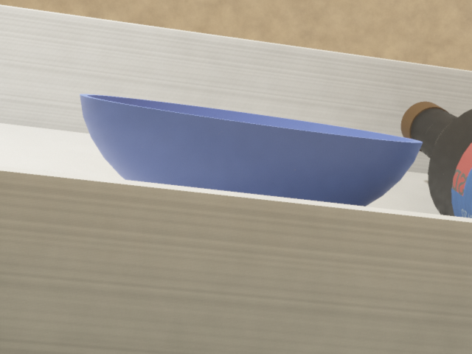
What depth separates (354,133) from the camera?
1.744 ft

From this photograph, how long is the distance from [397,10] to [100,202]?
3.430m

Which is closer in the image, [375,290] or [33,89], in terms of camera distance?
[375,290]

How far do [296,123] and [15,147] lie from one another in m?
0.219

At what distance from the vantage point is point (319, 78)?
31.07 inches

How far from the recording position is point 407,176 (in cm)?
80.2

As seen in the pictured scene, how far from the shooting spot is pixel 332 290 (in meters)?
0.395

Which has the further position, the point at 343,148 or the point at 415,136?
the point at 415,136

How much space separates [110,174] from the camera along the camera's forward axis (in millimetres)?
677

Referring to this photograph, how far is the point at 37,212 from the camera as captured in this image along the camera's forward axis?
0.370 meters

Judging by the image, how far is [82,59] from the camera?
75.7 cm

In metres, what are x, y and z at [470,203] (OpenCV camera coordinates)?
(0.116, 0.013, 0.605)

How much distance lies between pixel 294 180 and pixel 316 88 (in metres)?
0.366

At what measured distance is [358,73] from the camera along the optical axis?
0.793 m

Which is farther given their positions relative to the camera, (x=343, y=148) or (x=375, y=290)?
(x=343, y=148)

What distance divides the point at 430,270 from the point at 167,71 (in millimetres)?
396

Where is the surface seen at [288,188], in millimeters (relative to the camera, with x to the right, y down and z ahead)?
(19, 4, 433)
